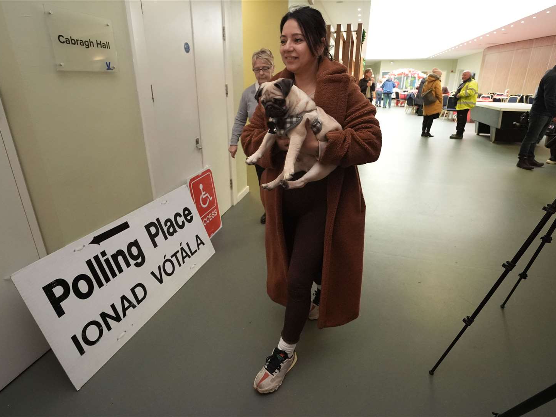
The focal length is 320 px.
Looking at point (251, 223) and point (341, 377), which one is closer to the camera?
point (341, 377)

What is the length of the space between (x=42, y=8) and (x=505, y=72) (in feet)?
71.9

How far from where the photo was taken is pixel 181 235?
7.54ft

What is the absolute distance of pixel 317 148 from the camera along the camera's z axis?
43.0 inches

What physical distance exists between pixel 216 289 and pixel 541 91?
5.26 meters

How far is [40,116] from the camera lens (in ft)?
4.86

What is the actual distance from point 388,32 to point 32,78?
15.8m

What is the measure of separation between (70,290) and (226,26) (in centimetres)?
264

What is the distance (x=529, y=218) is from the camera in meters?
3.14

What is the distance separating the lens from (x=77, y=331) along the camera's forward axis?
1525 mm

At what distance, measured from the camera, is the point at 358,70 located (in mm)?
10082

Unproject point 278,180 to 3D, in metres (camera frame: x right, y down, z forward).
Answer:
(0.00, -0.10, 1.11)

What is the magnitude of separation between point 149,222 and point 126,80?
864 millimetres

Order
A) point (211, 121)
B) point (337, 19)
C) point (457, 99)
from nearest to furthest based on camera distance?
point (211, 121) → point (457, 99) → point (337, 19)

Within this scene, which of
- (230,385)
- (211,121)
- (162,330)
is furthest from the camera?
(211,121)

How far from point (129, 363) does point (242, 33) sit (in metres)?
3.51

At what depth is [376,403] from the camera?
1376 millimetres

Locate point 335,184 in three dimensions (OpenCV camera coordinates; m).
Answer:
(0.23, -0.09, 1.24)

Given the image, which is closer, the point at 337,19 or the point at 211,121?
the point at 211,121

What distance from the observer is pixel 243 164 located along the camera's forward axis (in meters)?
3.99

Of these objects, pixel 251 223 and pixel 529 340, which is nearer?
pixel 529 340

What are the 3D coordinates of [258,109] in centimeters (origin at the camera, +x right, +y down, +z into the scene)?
(-8, -42, 135)

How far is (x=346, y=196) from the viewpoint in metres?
1.29
